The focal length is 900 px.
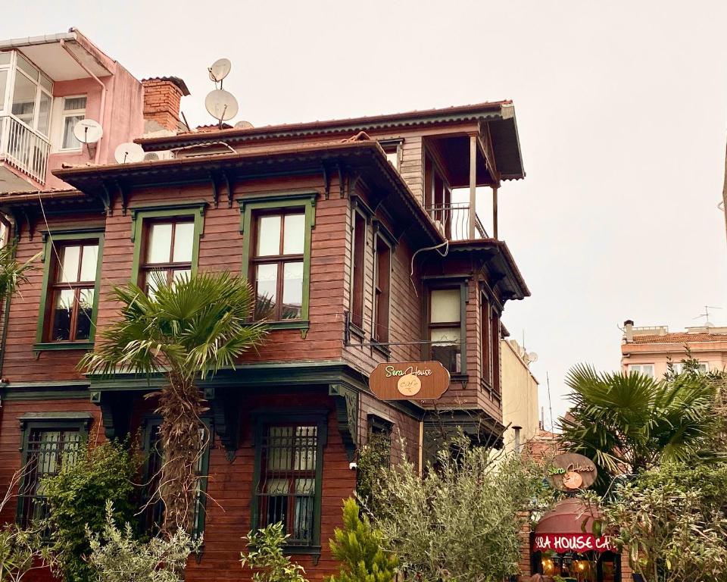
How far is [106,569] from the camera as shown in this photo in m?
12.0

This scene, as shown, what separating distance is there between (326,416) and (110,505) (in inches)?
138

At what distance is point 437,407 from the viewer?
1852 cm

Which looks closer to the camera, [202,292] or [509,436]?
[202,292]

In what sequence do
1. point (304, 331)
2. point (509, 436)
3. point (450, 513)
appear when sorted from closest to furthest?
point (450, 513)
point (304, 331)
point (509, 436)

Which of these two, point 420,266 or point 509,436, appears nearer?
point 420,266

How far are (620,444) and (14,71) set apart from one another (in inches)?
640

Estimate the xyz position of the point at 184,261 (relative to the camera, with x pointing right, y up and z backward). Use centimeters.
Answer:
(-306, 50, -1541)

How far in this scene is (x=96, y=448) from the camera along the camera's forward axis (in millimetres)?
14602

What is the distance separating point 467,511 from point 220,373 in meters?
4.72

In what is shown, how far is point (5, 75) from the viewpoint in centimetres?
2136

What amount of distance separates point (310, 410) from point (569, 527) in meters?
4.38

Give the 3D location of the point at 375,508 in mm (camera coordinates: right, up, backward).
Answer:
(195, -3396, -14062)

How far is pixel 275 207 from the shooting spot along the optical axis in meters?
15.0

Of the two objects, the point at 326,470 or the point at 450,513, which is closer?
the point at 450,513

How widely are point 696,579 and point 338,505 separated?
5.32 m

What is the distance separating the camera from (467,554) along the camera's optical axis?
11.5 m

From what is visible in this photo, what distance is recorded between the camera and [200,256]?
15.2 meters

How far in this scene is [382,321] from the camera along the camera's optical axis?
16.7 meters

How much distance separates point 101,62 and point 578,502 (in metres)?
16.6

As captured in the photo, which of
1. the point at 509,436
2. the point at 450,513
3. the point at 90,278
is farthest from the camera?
the point at 509,436

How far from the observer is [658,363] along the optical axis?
4903 centimetres

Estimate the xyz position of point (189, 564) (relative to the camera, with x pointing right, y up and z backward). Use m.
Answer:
(-2.75, -4.32, -14.24)
